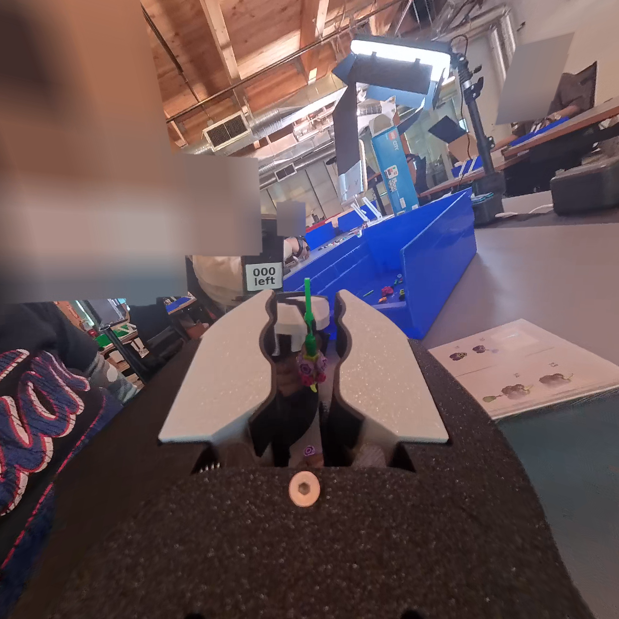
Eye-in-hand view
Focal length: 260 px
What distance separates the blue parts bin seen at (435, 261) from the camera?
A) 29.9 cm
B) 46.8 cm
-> A
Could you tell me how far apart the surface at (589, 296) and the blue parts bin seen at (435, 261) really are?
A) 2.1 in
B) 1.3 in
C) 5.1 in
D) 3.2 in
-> C
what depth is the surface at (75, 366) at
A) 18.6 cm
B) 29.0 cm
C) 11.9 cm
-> B
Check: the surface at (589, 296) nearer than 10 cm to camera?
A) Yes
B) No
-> B
